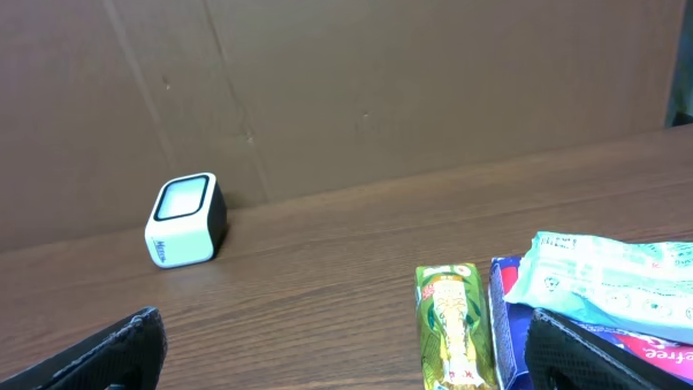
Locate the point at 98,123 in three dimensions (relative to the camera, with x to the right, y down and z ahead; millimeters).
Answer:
(-412, -119, 610)

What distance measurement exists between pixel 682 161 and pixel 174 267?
0.70 meters

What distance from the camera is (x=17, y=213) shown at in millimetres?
683

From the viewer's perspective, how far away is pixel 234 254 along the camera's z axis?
51.1cm

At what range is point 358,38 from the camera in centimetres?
55.1

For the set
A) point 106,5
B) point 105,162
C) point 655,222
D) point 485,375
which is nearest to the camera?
point 485,375

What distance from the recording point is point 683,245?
0.810 ft

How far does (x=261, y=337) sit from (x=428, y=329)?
16.7 centimetres

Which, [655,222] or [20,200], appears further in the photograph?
[20,200]

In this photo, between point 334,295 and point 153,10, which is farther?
point 153,10

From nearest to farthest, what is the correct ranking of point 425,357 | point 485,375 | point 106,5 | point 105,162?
point 485,375 → point 425,357 → point 106,5 → point 105,162

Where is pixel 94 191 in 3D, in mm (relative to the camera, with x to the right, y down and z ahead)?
(-452, -6, 662)

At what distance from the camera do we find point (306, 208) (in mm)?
598

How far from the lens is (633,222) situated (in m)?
0.40

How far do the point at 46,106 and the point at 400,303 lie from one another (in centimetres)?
64.2

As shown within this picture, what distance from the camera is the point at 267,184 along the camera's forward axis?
0.65m

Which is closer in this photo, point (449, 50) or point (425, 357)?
point (425, 357)

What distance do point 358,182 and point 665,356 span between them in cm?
47.8

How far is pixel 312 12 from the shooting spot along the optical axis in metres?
0.54

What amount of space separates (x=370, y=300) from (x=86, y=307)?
0.37 meters

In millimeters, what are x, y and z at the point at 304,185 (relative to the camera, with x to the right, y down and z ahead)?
(-73, -16, 652)

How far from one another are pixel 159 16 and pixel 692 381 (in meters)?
0.68

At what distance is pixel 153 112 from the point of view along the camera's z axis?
602mm
